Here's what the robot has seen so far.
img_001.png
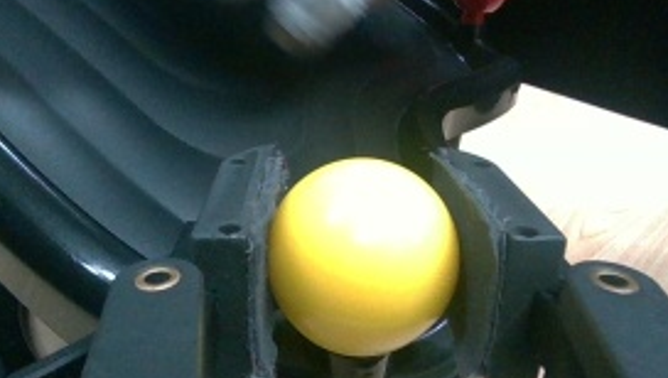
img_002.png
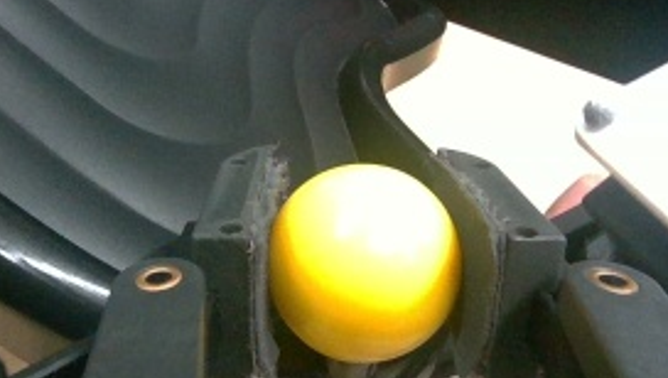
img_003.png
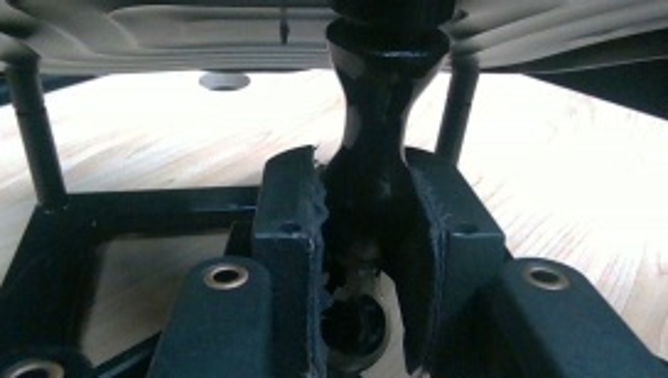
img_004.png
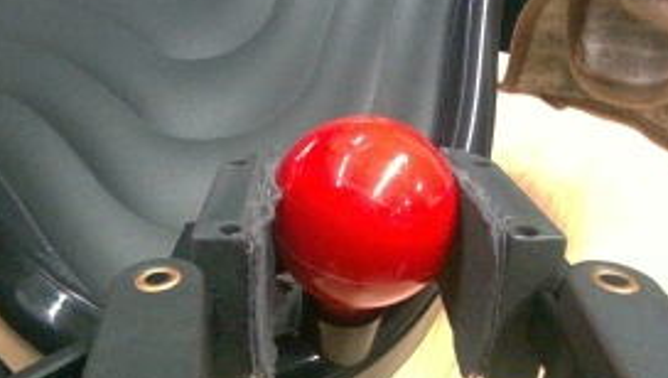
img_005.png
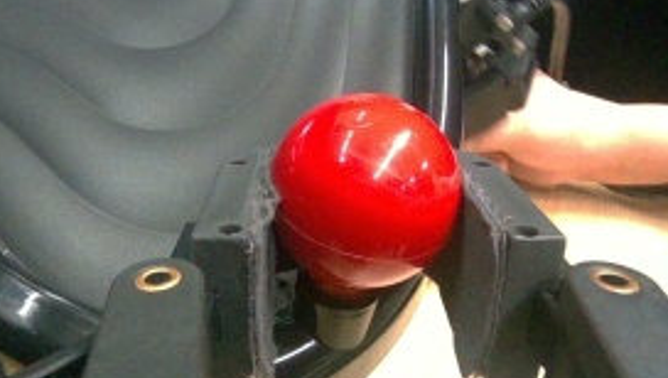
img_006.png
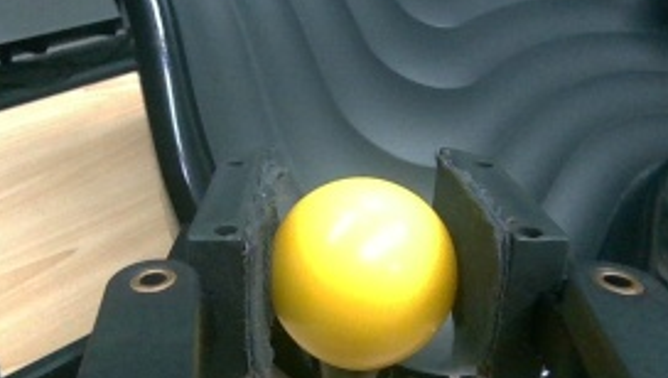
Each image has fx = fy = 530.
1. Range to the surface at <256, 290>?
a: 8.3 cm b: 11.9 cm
a
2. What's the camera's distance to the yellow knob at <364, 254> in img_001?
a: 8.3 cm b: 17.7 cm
a
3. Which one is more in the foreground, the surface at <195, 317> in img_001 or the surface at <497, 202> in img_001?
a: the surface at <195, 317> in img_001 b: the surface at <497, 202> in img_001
a
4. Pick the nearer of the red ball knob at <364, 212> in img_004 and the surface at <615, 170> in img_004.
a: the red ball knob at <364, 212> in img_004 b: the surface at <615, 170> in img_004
a
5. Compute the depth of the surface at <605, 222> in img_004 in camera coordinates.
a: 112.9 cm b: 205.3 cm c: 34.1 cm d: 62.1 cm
c
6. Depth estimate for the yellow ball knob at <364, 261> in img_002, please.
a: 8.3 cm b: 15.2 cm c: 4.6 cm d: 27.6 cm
a
